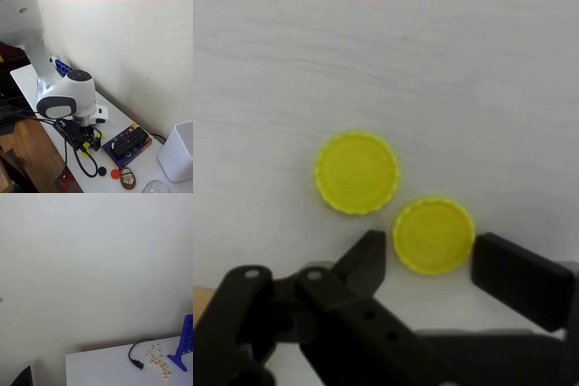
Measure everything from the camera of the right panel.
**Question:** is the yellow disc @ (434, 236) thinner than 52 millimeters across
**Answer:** Yes.

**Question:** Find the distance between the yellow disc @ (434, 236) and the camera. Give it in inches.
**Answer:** 6.0

